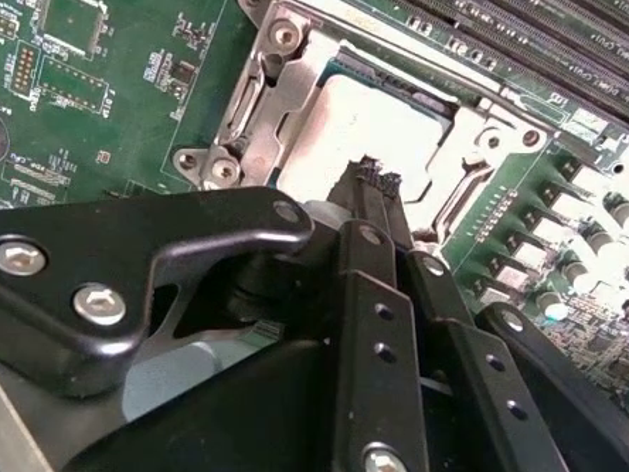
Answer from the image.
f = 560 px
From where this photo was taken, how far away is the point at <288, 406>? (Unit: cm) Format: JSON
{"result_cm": 7.6}

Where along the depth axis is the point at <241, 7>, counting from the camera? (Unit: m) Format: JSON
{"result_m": 0.157}

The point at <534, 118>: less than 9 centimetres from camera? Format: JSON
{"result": false}

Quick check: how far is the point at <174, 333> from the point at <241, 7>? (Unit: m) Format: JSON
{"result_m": 0.098}

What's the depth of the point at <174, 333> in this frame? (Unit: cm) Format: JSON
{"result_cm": 10.4}

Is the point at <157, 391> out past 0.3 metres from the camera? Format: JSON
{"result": false}

